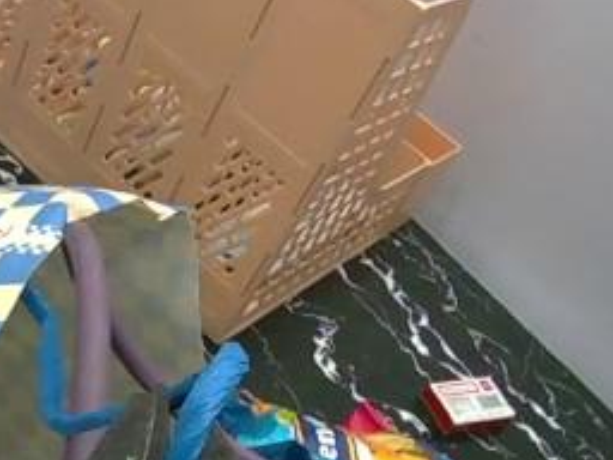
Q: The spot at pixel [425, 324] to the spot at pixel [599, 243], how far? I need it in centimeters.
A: 18.6 centimeters
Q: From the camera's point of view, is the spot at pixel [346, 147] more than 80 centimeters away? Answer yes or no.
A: no
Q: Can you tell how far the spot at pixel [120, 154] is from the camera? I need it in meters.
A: 0.654 meters
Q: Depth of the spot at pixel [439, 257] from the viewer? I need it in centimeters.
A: 89.4 centimeters
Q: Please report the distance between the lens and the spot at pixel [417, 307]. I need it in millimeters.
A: 814 millimeters
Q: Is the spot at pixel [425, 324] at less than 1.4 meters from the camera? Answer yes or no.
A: yes
